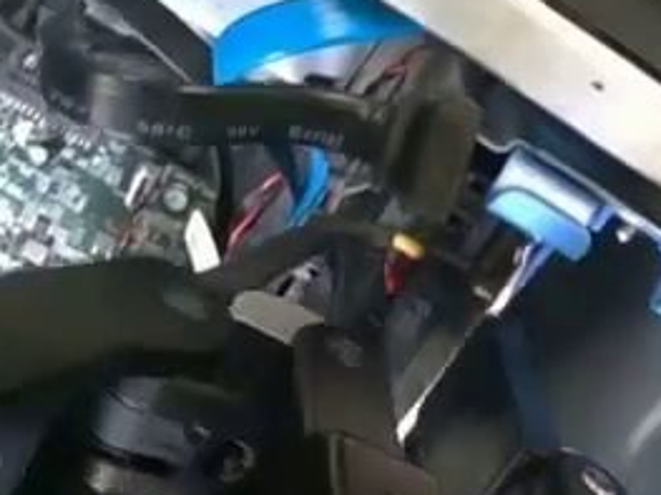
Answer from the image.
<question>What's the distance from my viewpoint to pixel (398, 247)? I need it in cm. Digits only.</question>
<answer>15.8</answer>
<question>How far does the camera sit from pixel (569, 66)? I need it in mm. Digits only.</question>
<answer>130</answer>
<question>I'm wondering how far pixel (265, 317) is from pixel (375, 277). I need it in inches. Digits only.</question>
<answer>1.4</answer>
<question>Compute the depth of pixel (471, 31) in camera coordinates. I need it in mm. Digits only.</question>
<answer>129</answer>
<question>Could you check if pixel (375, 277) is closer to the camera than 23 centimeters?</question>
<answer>yes</answer>
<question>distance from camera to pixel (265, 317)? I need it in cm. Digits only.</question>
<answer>12.2</answer>
